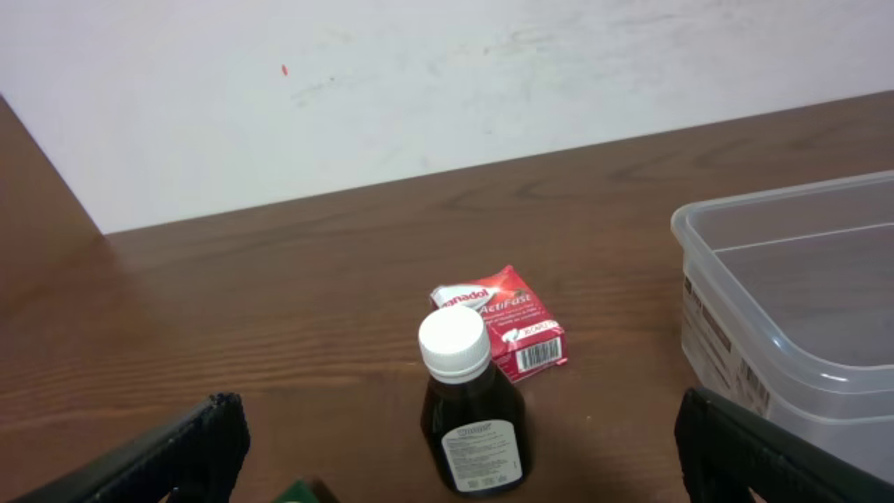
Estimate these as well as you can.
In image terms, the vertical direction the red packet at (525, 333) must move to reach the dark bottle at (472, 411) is down.
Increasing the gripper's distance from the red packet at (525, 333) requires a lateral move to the left.
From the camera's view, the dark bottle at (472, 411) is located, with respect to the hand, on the right.
